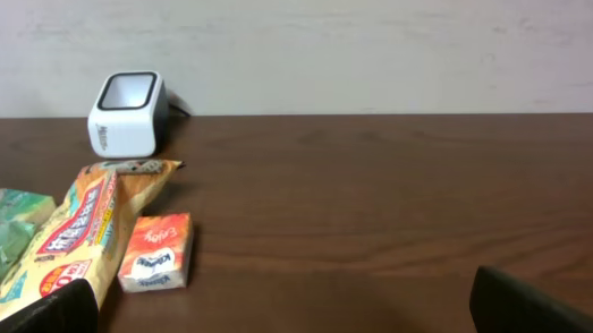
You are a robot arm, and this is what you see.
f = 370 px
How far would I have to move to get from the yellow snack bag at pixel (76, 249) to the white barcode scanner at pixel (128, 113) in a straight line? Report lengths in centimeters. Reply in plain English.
Around 23.5cm, point to point.

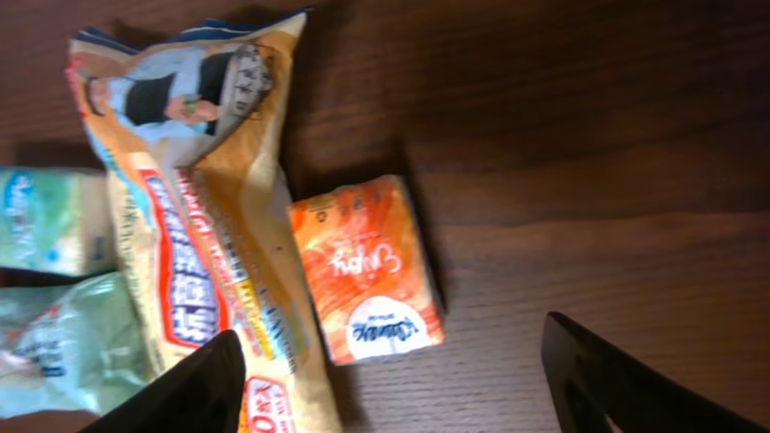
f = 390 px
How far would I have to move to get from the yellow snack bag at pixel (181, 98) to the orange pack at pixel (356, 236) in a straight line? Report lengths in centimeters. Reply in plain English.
Around 8.3cm, point to point.

